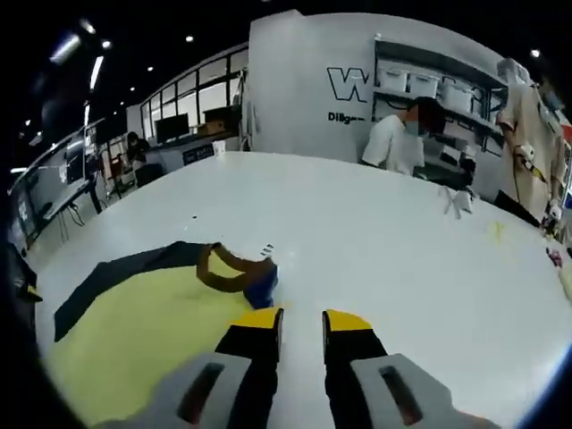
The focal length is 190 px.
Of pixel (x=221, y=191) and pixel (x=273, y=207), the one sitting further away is pixel (x=221, y=191).
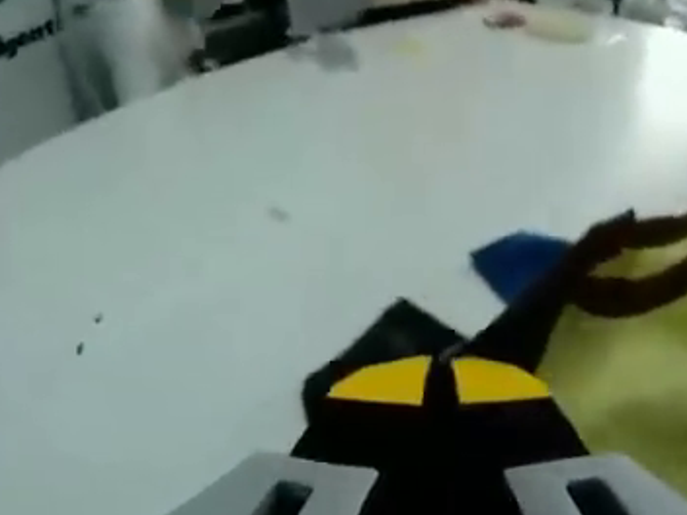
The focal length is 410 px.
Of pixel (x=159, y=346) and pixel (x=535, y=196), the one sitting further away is pixel (x=535, y=196).
